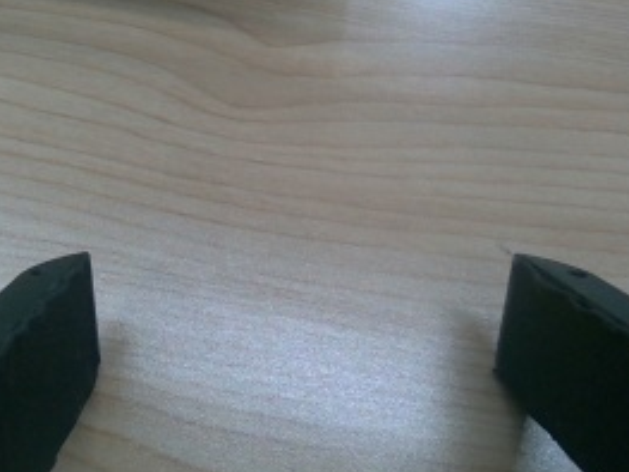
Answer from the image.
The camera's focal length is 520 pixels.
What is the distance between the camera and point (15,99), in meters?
From the viewpoint of this photo, point (15,99) is 0.130 meters away.
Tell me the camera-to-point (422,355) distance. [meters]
The estimated depth of point (422,355) from the camera is 0.107 meters.
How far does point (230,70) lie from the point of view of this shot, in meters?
The distance between the lens and point (230,70) is 0.143 meters.
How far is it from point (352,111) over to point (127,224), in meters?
Going straight from point (352,111) to point (127,224) covers 0.064 meters.
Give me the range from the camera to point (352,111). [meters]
Looking through the camera, point (352,111) is about 0.139 meters away.
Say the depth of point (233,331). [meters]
Relative to the camera, point (233,331) sits at a depth of 0.105 meters.
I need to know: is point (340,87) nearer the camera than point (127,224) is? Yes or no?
no
